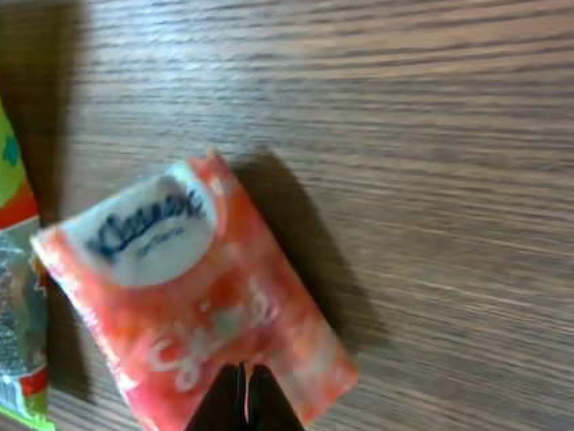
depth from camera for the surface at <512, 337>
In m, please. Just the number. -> 0.113
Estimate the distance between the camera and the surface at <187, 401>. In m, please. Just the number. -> 0.106
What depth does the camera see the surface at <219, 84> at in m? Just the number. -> 0.129
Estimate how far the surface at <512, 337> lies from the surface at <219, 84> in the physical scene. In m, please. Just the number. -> 0.104
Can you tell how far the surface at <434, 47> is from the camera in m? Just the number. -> 0.107
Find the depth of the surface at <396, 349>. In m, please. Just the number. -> 0.126
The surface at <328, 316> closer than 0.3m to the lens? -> yes
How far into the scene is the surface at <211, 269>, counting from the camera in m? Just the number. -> 0.112
